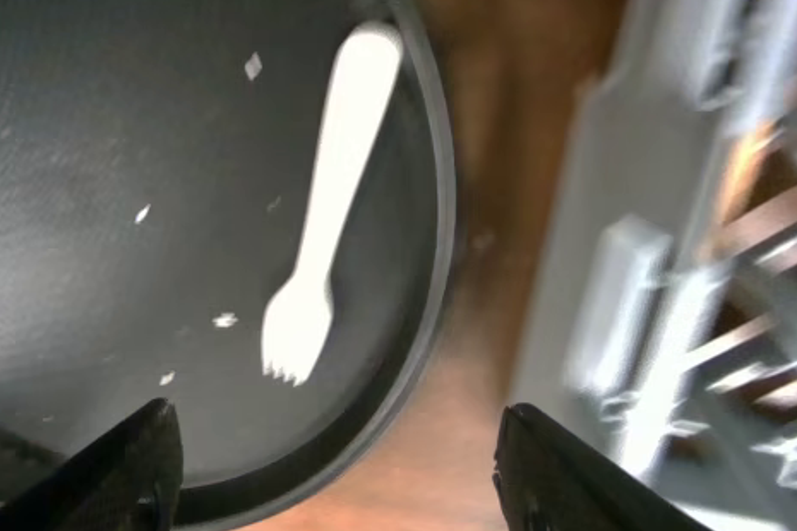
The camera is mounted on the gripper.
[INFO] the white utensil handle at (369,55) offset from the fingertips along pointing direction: 15.1 cm.
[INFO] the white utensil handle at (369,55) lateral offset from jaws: Right by 1.1 cm.
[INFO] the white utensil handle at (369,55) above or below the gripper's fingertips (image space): Above.
